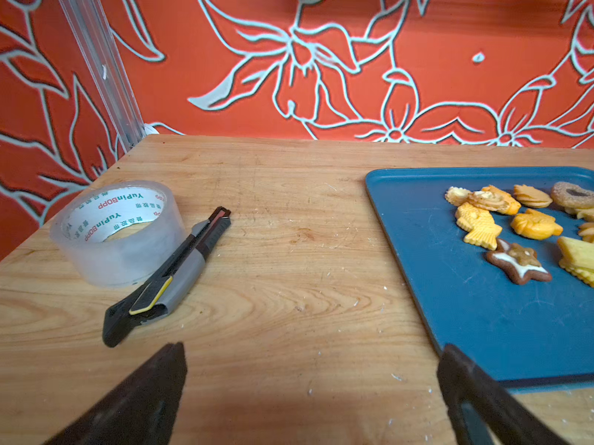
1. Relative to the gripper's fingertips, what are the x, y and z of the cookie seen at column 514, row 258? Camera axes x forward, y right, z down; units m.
(0.140, 0.190, -0.012)
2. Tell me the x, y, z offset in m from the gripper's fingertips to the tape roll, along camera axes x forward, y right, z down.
(0.107, -0.159, -0.014)
